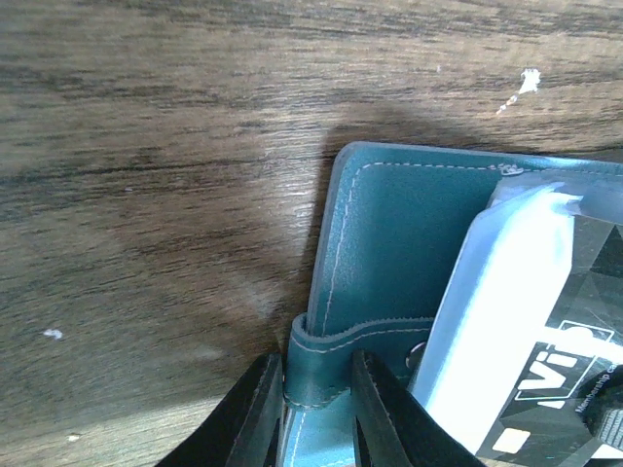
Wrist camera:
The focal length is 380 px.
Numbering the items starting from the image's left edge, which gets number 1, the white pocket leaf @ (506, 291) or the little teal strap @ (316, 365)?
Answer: the little teal strap
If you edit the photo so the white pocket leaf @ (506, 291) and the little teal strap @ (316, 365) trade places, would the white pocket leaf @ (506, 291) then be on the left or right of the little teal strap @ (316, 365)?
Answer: left
